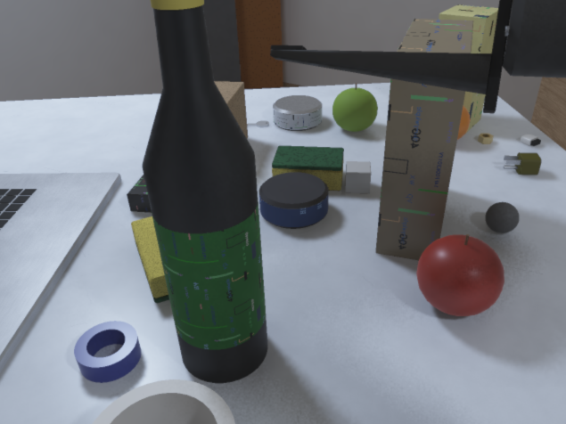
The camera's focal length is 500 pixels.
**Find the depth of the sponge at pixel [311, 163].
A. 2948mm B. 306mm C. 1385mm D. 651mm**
D.

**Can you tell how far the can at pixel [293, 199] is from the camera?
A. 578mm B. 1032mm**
A.

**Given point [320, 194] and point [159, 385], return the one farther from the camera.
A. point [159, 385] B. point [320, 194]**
B.

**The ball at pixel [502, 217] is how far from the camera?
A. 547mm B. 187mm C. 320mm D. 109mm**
A.

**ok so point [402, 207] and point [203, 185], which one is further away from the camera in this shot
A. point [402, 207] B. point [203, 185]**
A.

